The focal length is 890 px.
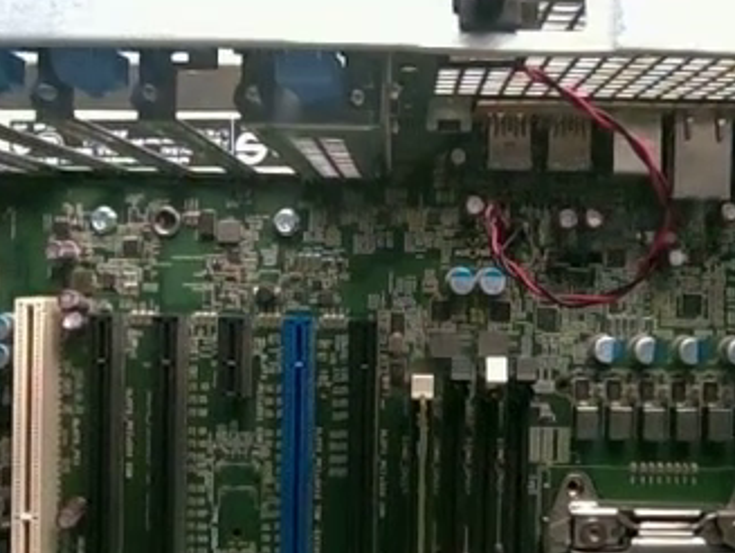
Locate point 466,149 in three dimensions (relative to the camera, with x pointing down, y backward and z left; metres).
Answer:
(-0.040, -0.278, -0.031)

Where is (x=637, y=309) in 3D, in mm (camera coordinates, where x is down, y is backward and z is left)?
(10, -279, -86)

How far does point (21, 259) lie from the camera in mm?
287

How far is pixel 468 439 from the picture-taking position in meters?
0.280

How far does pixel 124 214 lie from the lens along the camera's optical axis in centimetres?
28.6

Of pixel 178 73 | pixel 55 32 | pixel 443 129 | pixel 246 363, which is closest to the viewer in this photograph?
pixel 55 32

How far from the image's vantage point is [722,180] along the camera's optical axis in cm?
25.0

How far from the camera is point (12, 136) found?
20.5 cm

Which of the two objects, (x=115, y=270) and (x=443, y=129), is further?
(x=115, y=270)

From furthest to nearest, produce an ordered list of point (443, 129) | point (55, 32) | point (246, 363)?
point (246, 363) > point (443, 129) > point (55, 32)

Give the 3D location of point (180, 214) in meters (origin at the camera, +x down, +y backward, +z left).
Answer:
(-0.020, -0.286, 0.060)

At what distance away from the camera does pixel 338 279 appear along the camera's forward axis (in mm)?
284

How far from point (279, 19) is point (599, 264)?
0.174 m

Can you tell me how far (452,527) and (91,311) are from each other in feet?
0.440

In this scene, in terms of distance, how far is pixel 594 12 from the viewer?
0.430 feet

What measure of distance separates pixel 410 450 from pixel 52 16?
0.611 feet

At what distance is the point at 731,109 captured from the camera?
0.807ft

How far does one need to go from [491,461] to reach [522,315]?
4.7cm

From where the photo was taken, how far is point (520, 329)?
0.281 m

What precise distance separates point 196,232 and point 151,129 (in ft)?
0.318

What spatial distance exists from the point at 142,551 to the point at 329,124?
0.575ft

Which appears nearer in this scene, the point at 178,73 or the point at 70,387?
the point at 178,73

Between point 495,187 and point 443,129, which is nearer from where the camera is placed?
point 443,129
